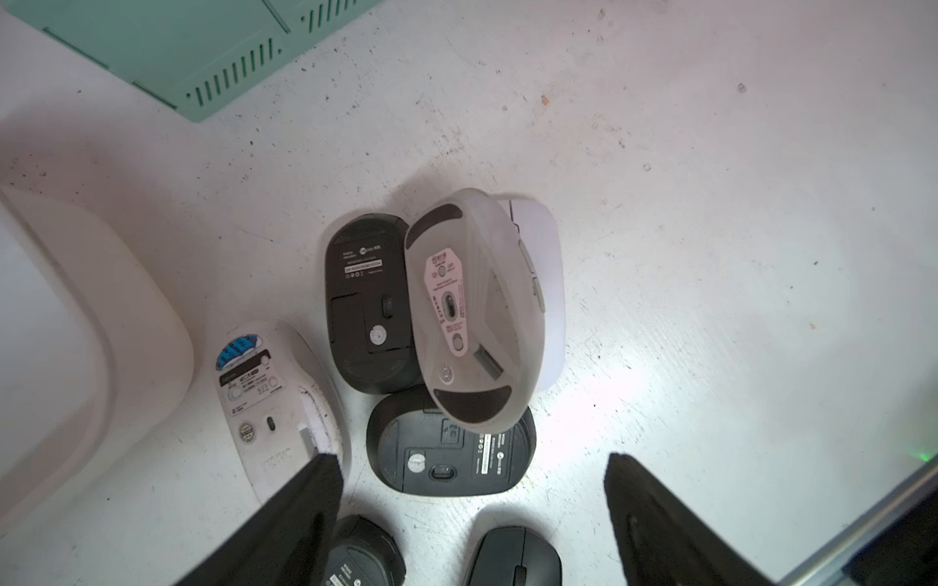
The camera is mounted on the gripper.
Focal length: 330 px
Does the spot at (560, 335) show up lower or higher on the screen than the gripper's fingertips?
The spot at (560, 335) is higher in the image.

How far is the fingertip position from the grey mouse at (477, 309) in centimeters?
Estimated at 6.4 centimeters.

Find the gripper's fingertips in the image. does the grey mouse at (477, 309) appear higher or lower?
The grey mouse at (477, 309) is higher in the image.

